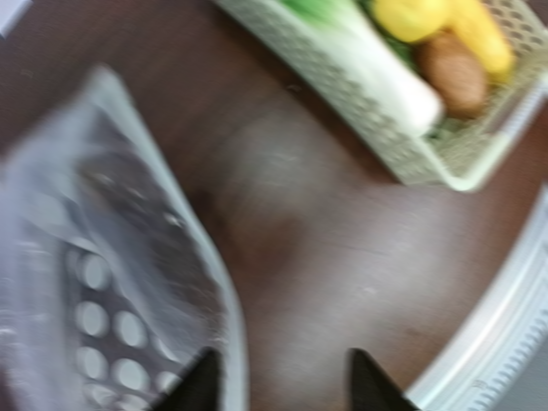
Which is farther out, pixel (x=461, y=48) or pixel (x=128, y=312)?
pixel (x=128, y=312)
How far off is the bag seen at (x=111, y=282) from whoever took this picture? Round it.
around 23 cm
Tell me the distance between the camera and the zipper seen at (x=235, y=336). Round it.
around 23 cm
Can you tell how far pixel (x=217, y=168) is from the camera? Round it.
around 23 cm
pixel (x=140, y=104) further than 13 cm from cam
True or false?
true
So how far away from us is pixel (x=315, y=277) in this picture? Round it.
around 23 cm
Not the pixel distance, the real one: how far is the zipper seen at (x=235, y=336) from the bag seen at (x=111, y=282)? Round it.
around 12 cm
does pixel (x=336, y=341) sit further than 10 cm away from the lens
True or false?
true
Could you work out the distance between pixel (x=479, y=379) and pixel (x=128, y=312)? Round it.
around 37 cm
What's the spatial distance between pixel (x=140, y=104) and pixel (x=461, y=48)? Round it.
around 28 cm
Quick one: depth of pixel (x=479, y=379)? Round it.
around 23 cm
